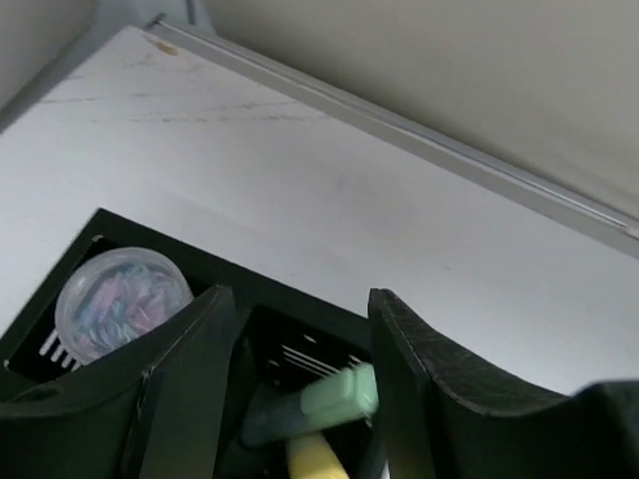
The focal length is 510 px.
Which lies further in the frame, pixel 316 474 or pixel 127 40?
pixel 127 40

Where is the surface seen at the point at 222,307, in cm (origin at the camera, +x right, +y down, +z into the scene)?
(-2.6, 1.8, 13.6)

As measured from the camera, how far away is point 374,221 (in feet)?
1.40

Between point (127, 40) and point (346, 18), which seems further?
point (127, 40)

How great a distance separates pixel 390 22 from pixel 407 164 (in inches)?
4.78

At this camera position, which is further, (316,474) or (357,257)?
(357,257)

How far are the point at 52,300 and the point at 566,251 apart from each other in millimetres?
375

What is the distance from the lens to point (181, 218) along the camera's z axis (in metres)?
0.42

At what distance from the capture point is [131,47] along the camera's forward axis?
1.705 ft

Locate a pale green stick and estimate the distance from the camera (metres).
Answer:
[326, 396], 0.243 metres

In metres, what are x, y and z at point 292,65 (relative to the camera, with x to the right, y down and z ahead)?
(-0.029, -0.193, 0.563)

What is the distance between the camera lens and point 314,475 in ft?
0.68

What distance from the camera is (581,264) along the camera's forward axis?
1.344 ft

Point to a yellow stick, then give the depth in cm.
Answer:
(318, 475), 20.7 cm

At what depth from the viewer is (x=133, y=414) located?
72 mm

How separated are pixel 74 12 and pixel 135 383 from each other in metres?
0.63

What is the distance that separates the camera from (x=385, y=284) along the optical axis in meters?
0.40

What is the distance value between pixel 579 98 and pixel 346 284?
0.23m

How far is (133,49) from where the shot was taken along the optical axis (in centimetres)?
51.9
